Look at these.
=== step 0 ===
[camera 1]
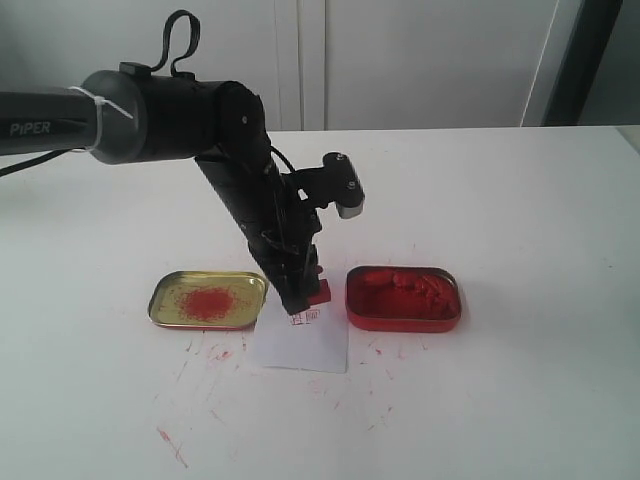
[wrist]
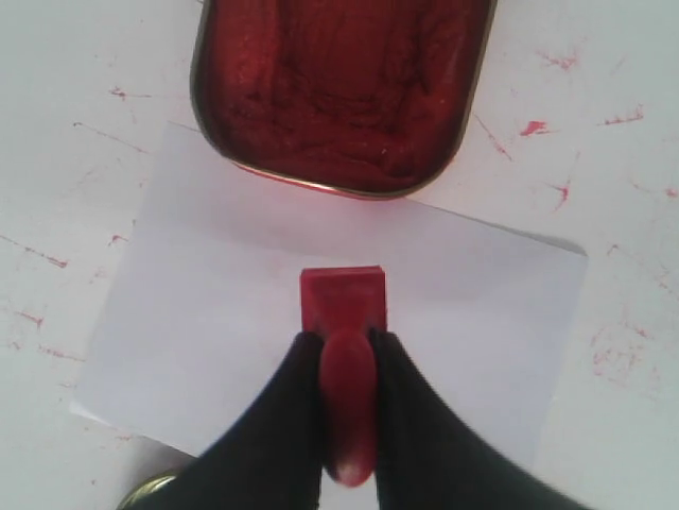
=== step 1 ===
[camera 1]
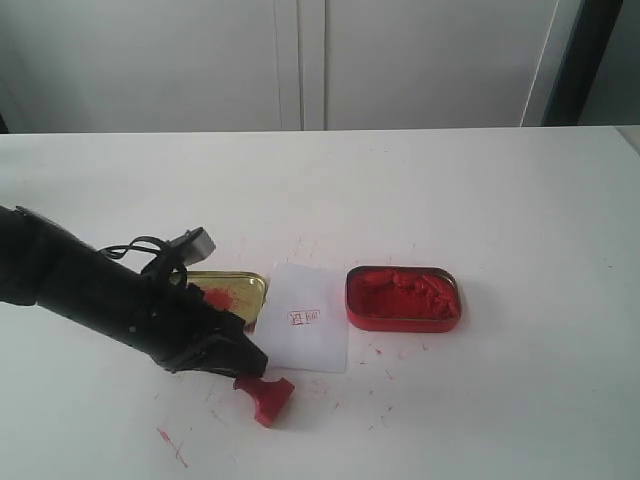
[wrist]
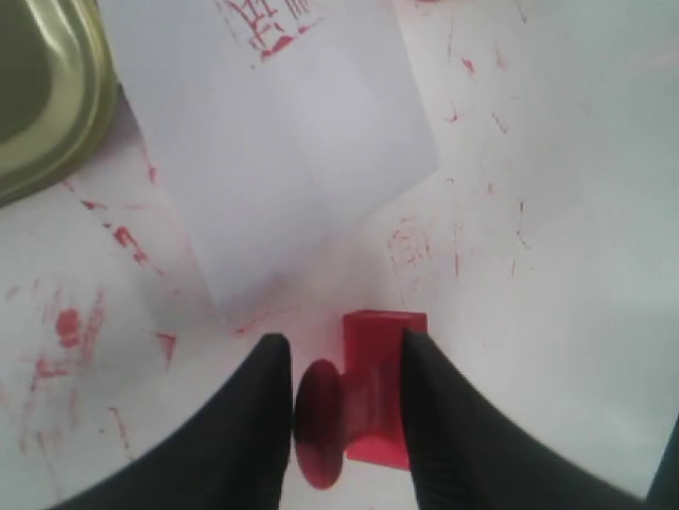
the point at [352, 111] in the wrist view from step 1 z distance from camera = 17 cm
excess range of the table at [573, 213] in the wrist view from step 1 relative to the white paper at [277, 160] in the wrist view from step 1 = 12 cm
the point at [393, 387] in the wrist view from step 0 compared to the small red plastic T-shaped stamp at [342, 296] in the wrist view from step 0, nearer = the point at [393, 387] in the wrist view from step 0
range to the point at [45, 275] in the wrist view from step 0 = 18 cm
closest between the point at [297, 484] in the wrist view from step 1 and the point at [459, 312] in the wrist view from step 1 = the point at [297, 484] in the wrist view from step 1
